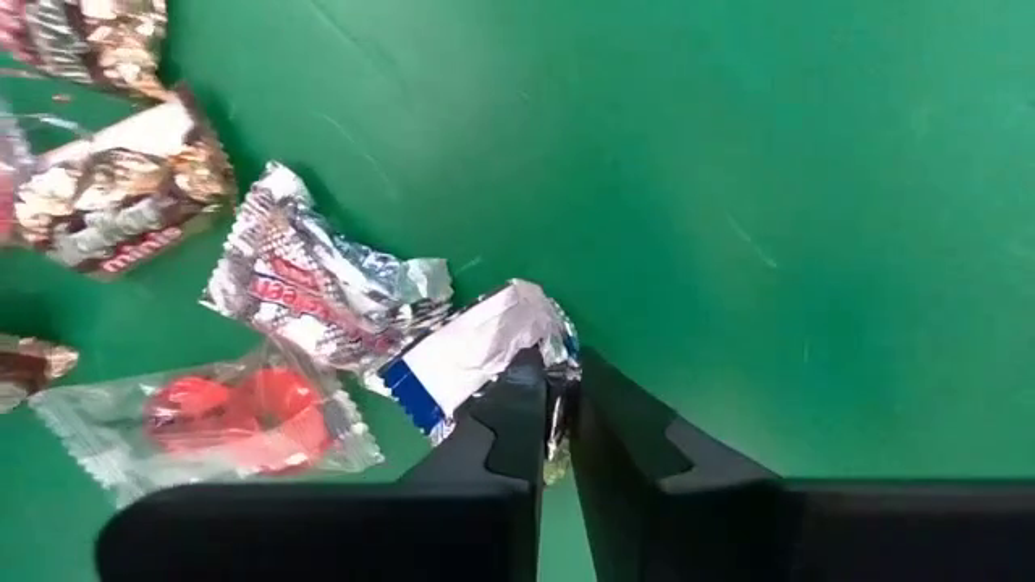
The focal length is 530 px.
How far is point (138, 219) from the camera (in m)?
0.105
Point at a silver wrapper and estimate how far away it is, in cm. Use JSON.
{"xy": [321, 291], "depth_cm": 10.7}
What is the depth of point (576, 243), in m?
0.108
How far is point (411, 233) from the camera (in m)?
0.112
